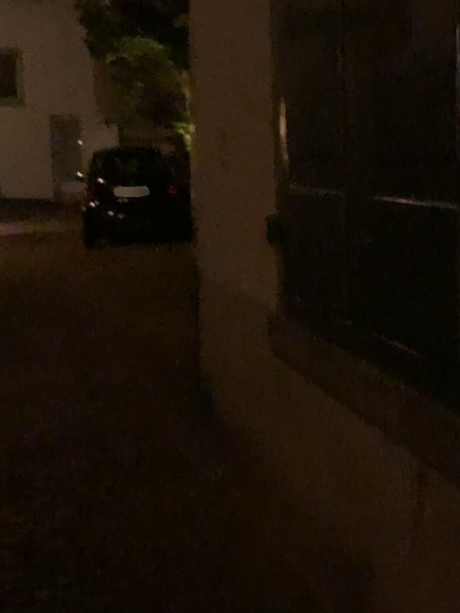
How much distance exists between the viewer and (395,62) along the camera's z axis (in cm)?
221

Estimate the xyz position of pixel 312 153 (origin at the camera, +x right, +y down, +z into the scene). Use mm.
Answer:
(256, -474, 2843)

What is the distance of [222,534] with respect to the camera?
3.58 m

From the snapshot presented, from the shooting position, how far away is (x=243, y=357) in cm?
383

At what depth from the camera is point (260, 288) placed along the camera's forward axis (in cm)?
363

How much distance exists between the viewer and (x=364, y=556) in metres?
2.67

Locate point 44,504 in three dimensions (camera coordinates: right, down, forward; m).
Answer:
(-0.77, 0.82, 3.98)

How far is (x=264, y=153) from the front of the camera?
11.9ft

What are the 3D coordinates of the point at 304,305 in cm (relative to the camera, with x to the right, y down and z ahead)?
(24, 0, 304)

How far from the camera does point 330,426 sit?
2.89 meters

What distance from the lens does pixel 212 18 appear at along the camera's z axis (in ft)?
11.9

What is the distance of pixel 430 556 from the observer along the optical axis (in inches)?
88.5
